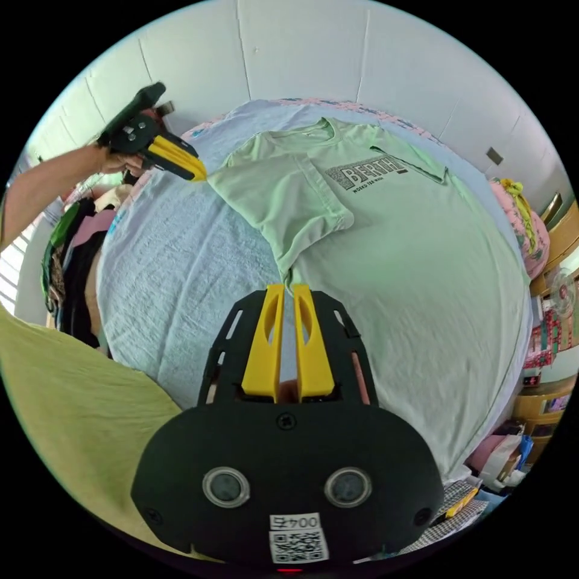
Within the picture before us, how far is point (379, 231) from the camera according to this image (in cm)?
21.0

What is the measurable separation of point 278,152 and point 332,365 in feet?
1.222

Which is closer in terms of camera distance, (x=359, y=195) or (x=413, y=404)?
(x=413, y=404)

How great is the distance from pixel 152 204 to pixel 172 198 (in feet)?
0.193

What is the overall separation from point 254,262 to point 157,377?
0.209m

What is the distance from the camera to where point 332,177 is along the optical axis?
0.243m

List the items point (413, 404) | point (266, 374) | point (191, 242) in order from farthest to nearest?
point (191, 242), point (413, 404), point (266, 374)

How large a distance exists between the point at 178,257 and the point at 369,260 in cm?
27.0

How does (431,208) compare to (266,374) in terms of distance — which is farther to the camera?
(431,208)

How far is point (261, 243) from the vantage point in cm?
21.3

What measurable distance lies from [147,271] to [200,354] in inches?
6.73

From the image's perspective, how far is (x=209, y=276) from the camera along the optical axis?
204mm

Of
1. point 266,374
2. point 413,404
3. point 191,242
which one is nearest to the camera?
point 266,374

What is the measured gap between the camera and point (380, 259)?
19.9cm

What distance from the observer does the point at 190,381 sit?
0.168 meters

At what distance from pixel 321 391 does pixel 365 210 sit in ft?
0.826

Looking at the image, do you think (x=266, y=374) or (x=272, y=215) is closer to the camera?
(x=266, y=374)

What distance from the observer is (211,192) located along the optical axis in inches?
9.81

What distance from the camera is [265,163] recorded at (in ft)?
0.824

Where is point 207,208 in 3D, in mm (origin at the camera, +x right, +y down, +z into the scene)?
(-139, -142, 238)

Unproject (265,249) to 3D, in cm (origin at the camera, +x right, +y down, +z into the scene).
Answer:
(-3.3, -5.8, 21.0)

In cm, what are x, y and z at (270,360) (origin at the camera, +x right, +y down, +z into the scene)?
(-0.9, 2.9, 6.9)

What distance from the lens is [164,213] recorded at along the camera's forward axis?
24.6 cm
